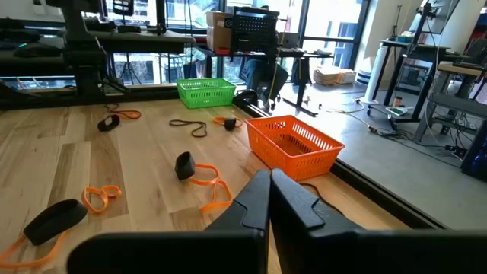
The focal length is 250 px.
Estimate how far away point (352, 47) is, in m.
5.334
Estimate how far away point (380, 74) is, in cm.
358.0
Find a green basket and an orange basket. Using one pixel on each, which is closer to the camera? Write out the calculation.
Green basket: at (207, 92), depth ≈ 65.6 cm
Orange basket: at (294, 148), depth ≈ 48.6 cm
Compare the depths: 48.6 < 65.6
Closer to the camera: orange basket
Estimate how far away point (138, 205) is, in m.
0.316
